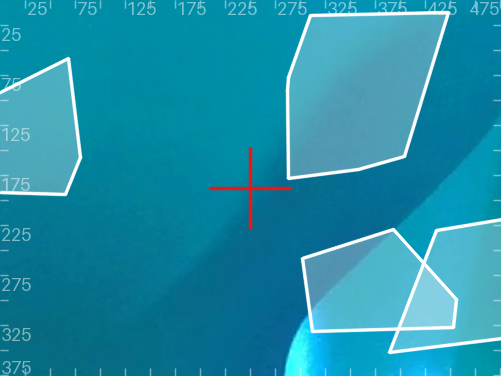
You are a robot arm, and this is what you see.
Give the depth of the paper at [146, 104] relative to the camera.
9.7 cm
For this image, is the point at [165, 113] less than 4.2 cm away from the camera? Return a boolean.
false
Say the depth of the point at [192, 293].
10.1 cm
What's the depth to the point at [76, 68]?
9.3 cm
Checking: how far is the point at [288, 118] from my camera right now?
10.6 cm
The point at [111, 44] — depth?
9.4 cm
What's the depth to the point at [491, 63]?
12.3 cm
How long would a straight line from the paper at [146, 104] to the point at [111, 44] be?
0.9 cm
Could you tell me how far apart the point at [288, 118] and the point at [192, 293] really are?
3.0 cm
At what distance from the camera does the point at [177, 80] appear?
9.8 cm
